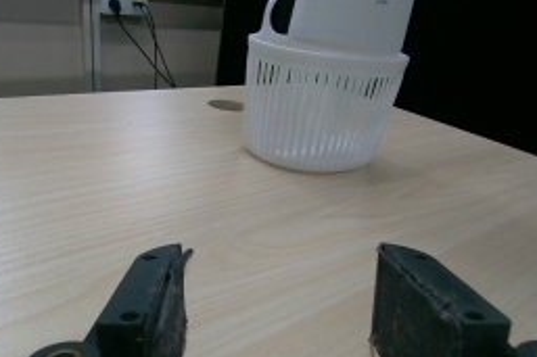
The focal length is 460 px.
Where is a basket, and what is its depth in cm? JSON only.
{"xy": [320, 111], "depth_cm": 35.1}
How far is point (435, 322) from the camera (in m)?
0.08
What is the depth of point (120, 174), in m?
0.34
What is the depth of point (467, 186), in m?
0.41
